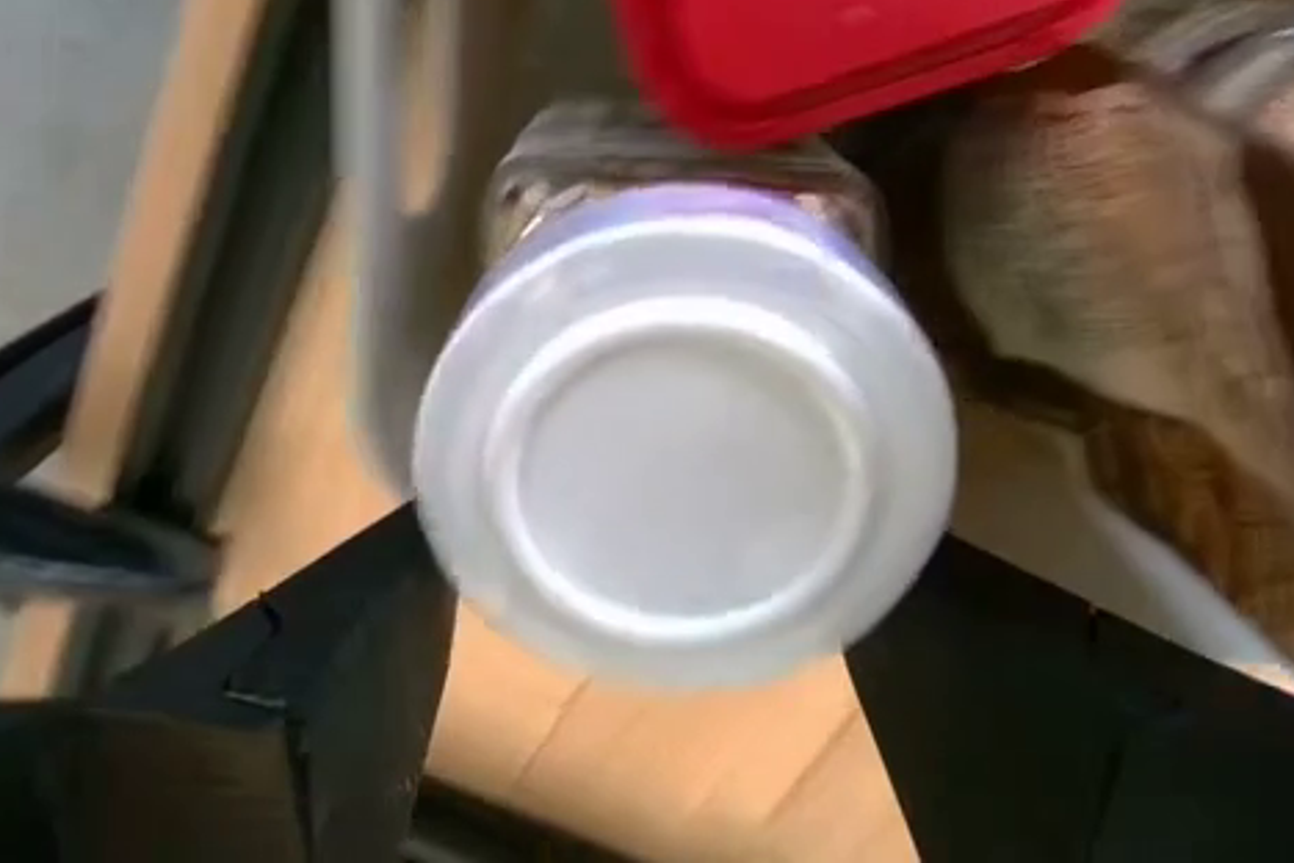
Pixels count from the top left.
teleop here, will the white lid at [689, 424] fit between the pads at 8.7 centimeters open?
yes

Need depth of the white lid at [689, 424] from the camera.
Close to 6.8 centimeters.

